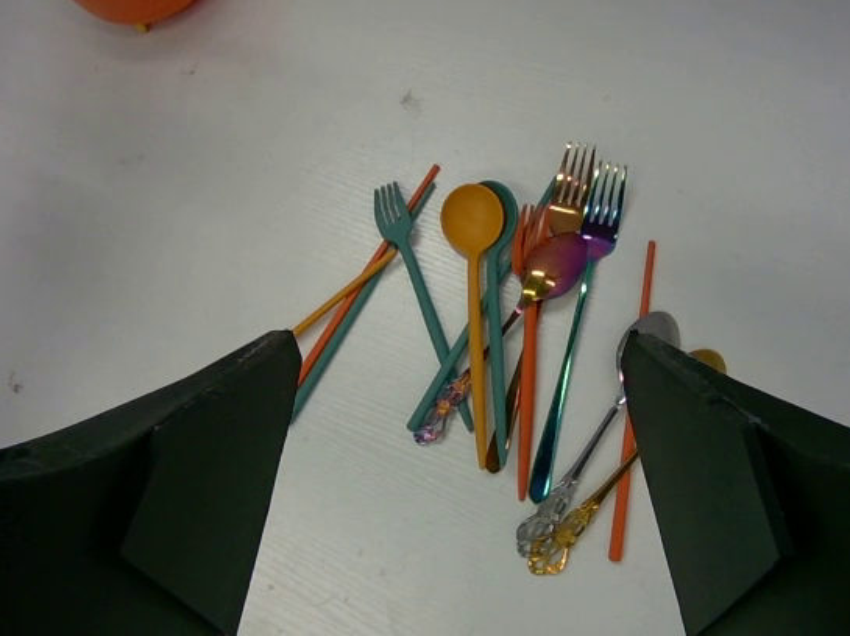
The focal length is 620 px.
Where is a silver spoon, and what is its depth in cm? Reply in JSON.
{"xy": [560, 502], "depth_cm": 34.9}
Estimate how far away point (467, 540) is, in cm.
35.6
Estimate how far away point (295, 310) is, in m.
0.42
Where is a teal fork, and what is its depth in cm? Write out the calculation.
Location: (605, 206)
Opposite edges: (531, 499), (615, 165)
Size in the image = √((615 − 531)² + (499 − 165)²) = 344 px
Actual size ≈ 21.5 cm
Depth = focal length × actual size / size in the image = 620 × 21.5 / 344 = 38.8 cm
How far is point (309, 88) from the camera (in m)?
0.47
